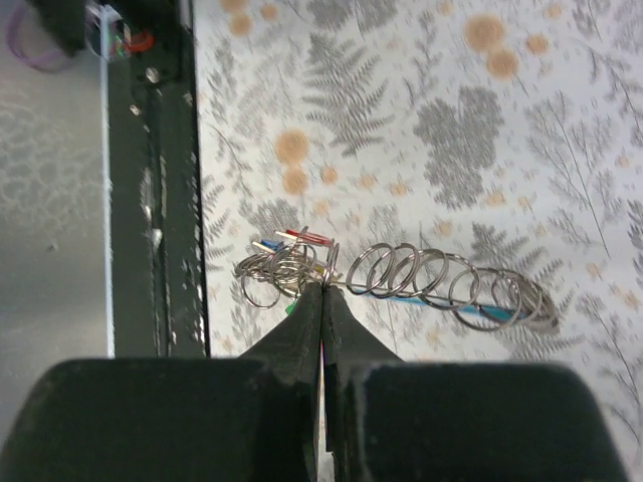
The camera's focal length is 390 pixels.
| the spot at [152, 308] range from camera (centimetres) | 46.2 |
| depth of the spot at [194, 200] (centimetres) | 46.7 |
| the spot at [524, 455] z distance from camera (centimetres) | 3.0 |
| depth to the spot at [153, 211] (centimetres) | 47.6 |
